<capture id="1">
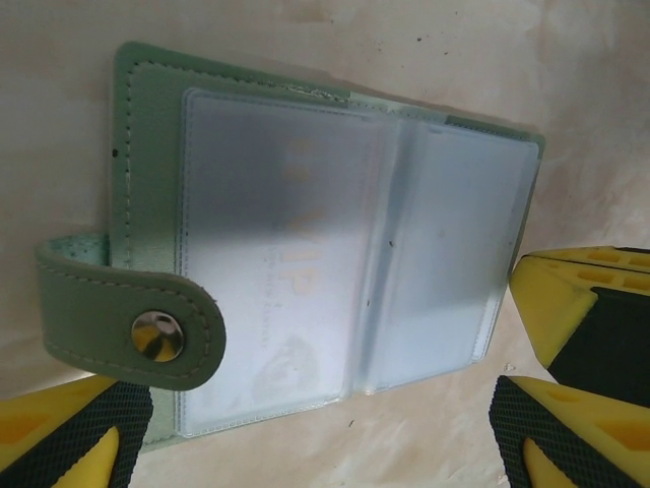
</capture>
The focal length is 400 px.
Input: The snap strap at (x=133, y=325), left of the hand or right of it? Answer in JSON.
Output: {"estimate": "left"}
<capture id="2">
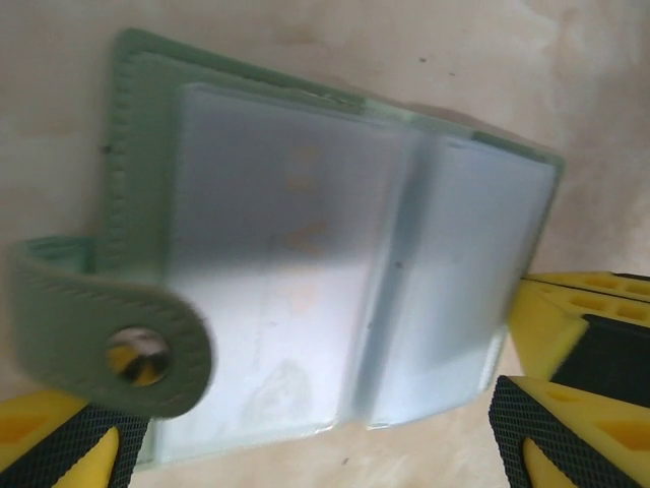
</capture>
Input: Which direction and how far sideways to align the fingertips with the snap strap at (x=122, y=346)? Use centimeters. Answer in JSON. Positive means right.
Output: {"right_cm": -3.1}
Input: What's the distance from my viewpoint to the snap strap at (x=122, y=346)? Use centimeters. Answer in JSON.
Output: {"estimate_cm": 6.2}
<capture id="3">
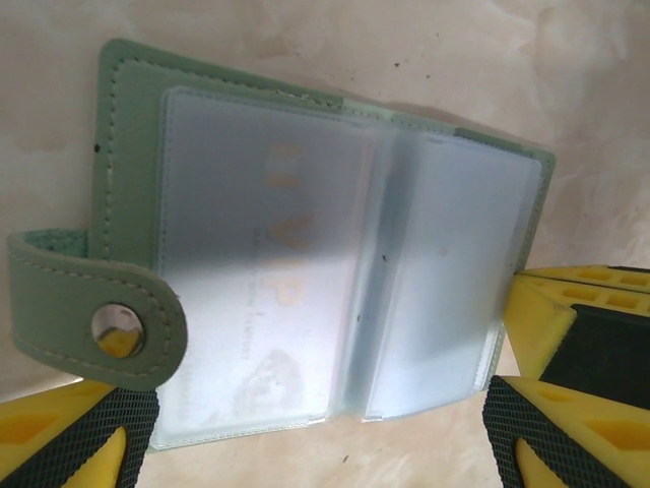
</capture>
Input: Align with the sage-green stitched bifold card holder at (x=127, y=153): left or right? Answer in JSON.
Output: {"estimate": "left"}
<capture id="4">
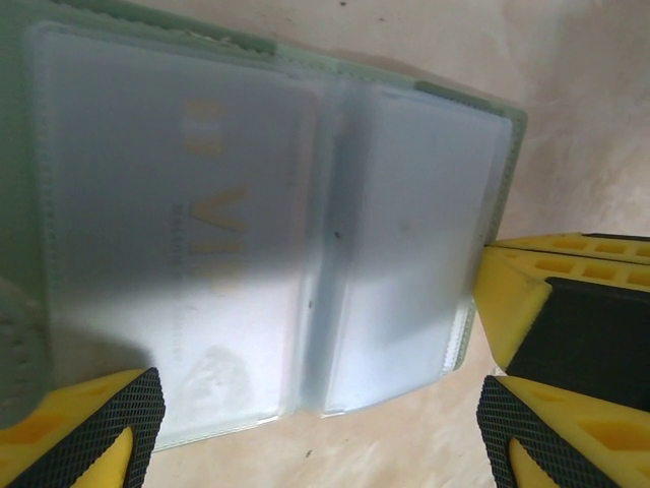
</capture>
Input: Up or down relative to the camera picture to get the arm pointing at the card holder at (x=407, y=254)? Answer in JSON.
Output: {"estimate": "up"}
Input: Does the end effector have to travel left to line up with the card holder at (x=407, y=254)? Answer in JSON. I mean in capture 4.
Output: {"estimate": false}
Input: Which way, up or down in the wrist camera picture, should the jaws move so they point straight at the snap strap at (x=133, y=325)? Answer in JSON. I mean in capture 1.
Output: {"estimate": "up"}
